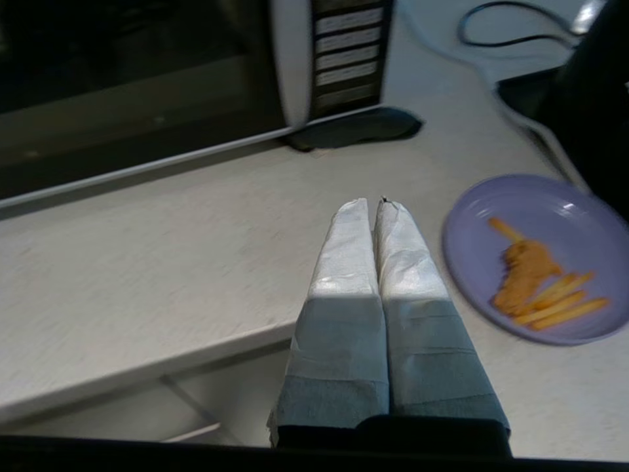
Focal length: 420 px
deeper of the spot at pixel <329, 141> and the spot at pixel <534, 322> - the spot at pixel <329, 141>
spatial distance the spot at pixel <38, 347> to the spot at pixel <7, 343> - 0.032 meters
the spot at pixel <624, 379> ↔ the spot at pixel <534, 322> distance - 0.083 meters
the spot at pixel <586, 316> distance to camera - 0.383 meters
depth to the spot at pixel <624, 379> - 0.351 meters
